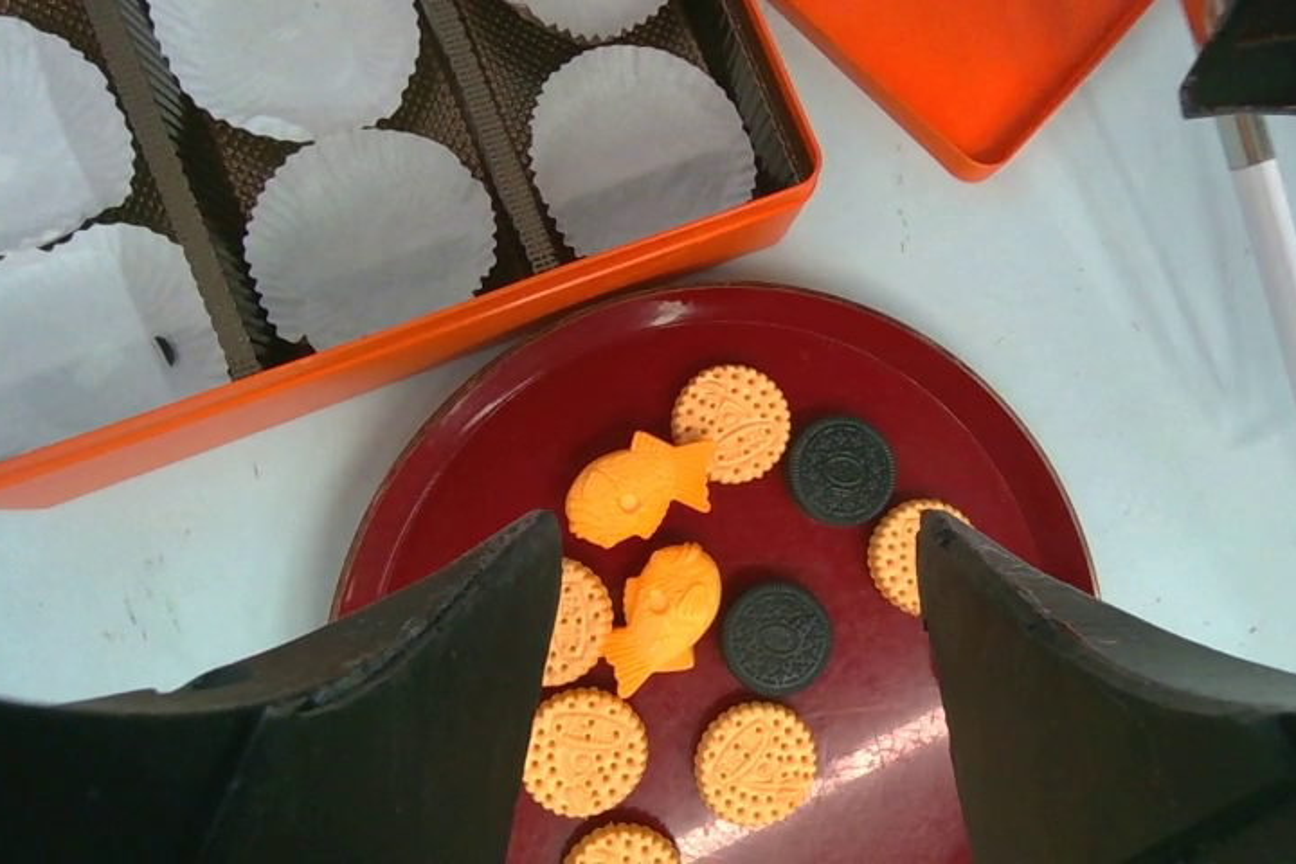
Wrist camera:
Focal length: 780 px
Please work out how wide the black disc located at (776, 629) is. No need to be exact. 4 cm.
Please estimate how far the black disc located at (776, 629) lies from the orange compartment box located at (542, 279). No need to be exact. 16 cm.
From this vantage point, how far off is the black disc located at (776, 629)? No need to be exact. 31 cm.
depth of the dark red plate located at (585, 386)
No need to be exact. 31 cm.
